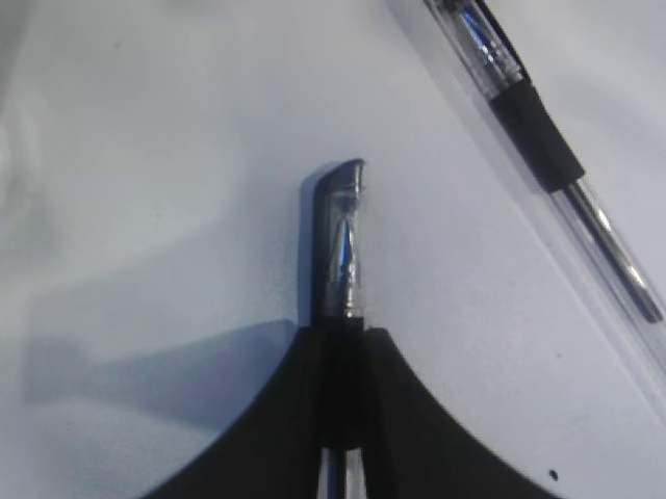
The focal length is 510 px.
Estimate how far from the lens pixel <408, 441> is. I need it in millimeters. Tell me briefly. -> 75 millimeters.
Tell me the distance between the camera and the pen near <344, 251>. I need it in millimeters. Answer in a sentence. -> The depth is 127 millimeters.
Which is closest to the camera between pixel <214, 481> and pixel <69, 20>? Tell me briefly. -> Going with pixel <214, 481>.
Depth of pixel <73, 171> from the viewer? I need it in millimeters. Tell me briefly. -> Somewhere near 124 millimeters.
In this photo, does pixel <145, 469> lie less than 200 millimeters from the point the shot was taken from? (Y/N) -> Y
